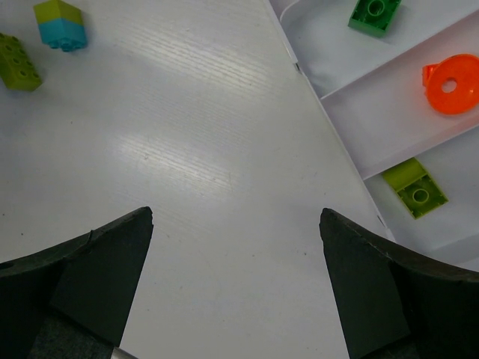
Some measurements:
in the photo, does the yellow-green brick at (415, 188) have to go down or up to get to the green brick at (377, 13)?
up
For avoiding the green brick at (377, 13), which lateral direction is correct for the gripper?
left
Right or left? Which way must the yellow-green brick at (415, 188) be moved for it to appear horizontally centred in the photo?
left
